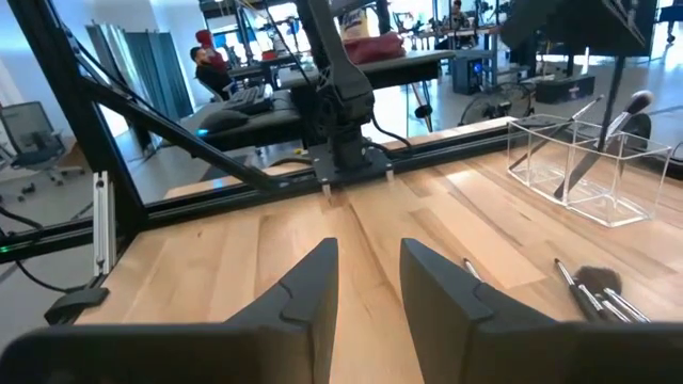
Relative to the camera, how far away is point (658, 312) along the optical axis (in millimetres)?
261

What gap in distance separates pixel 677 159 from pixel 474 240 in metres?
0.29

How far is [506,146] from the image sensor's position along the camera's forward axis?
0.60 meters

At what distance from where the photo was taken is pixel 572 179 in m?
0.45

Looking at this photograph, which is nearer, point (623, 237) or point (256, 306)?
point (256, 306)

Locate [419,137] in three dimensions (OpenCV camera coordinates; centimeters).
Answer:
(16.6, -11.7, 70.7)

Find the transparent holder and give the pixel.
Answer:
(586, 172)

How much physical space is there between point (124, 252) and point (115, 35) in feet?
15.31

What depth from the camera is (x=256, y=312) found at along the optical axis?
61 mm

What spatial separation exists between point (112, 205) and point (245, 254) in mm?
225

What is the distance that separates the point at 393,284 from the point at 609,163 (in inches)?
15.20

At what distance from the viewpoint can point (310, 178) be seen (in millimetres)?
577

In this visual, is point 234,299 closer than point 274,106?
Yes

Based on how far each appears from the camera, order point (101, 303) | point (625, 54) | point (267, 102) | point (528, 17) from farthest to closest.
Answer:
1. point (267, 102)
2. point (101, 303)
3. point (625, 54)
4. point (528, 17)

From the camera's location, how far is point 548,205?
417 mm

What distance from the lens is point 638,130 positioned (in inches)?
20.85

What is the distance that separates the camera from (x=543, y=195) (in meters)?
0.44

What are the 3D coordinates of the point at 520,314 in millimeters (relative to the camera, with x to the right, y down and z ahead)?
(33, 22, 62)
